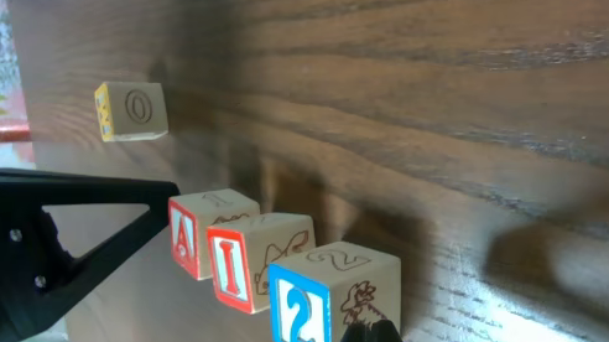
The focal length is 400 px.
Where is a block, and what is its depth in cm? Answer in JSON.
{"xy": [334, 283], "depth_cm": 10.7}
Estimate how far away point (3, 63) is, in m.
0.845
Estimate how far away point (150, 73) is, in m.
0.250
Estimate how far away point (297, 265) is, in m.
0.119
